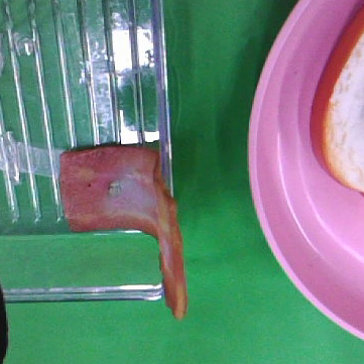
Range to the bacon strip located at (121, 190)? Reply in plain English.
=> From the look of it, the bacon strip located at (121, 190) is 242 mm from the camera.
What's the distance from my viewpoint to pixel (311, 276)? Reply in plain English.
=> Pixel (311, 276) has a depth from the camera of 227 mm.
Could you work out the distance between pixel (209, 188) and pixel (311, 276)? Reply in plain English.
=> Measured in 3D, the distance from pixel (209, 188) to pixel (311, 276) is 63 mm.
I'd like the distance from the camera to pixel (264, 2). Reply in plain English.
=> The depth of pixel (264, 2) is 214 mm.
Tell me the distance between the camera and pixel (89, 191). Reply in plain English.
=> The z-distance from the camera to pixel (89, 191) is 242 mm.
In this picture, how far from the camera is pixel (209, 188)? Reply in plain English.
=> The range from the camera to pixel (209, 188) is 243 mm.
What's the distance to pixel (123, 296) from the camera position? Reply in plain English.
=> The camera sees pixel (123, 296) at a depth of 207 mm.
